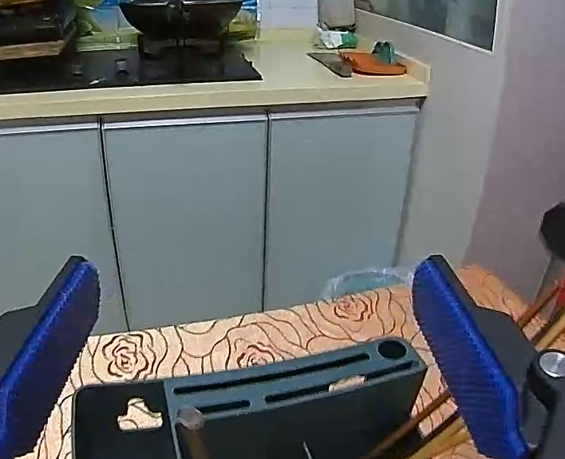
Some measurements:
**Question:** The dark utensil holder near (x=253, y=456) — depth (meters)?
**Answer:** 0.290 m or so.

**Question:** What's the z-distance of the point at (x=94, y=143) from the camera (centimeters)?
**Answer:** 99.1 cm from the camera.

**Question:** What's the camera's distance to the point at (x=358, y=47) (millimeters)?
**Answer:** The depth is 1436 mm.

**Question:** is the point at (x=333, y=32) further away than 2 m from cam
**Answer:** Nope.

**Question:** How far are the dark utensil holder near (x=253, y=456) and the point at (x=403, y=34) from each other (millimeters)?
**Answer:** Around 1166 mm.

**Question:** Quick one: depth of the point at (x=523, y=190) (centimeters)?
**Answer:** About 101.0 cm from the camera.

